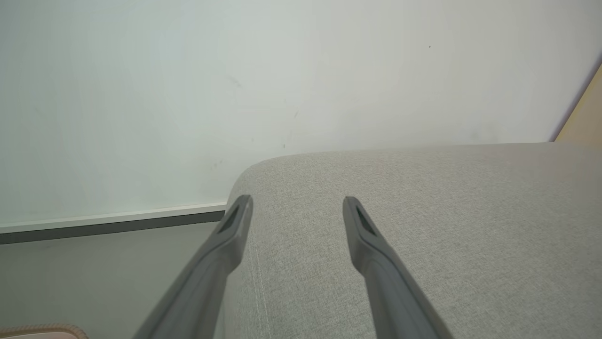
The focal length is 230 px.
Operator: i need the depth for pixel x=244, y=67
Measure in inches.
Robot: 20.4 in.
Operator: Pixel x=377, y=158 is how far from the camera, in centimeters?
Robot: 39.0 cm.
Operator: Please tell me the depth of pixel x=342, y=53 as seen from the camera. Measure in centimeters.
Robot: 55.8 cm.
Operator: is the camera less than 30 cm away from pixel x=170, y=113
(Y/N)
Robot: N.
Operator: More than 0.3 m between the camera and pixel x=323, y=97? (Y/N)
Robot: Y.
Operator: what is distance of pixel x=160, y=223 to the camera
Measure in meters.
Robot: 0.668 m.
